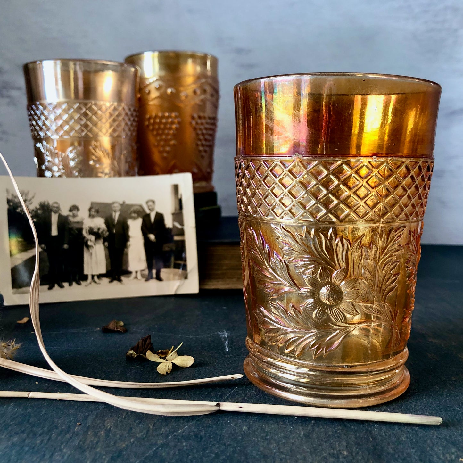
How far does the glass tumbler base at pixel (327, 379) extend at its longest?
56 mm.
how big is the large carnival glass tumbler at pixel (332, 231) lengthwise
111 mm.
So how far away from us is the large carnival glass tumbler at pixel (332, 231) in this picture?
233 mm.
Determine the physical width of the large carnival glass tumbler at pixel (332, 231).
60 mm.
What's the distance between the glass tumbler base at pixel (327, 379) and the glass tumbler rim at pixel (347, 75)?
101 mm.
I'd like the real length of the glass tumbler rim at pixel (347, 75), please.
66 mm.
